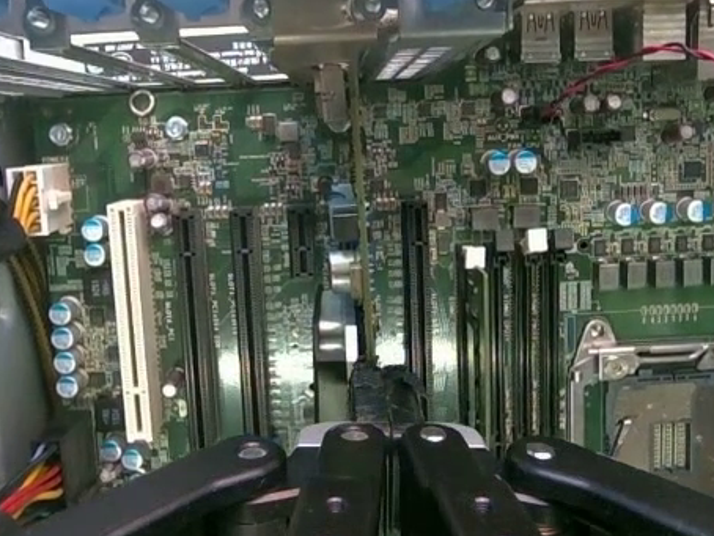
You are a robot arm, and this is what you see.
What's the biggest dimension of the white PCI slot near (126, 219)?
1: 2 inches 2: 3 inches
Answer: 2
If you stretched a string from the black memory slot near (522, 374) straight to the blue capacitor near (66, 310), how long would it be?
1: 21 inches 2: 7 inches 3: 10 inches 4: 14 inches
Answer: 2
